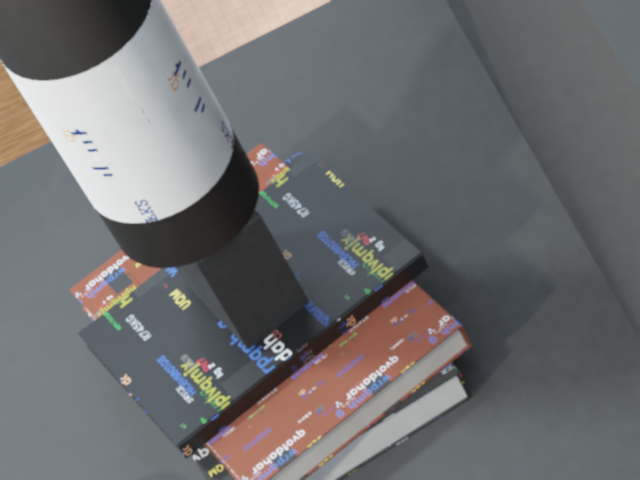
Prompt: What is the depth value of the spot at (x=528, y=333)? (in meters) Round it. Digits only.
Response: 1.4

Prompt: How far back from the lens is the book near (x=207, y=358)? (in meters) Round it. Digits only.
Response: 1.4

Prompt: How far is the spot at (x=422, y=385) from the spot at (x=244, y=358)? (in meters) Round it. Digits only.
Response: 0.1

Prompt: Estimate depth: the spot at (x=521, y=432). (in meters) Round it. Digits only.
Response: 1.4

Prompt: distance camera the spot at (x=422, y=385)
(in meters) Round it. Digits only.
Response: 1.4

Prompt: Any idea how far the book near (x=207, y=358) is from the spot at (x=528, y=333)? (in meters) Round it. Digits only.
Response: 0.2

